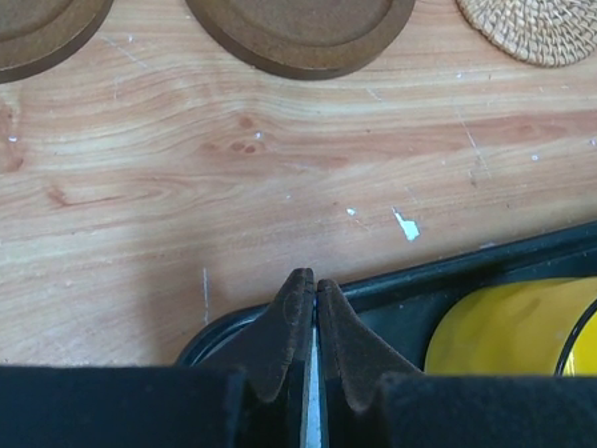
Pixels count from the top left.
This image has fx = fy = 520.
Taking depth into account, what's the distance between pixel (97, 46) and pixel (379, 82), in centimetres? 12.0 cm.
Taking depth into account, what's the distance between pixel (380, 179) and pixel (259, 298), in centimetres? 7.5 cm.
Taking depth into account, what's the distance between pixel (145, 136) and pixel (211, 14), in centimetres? 5.5 cm.
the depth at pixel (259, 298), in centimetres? 21.1 cm.
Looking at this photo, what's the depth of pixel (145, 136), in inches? 8.1 in.
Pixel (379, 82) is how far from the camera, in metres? 0.237 m.
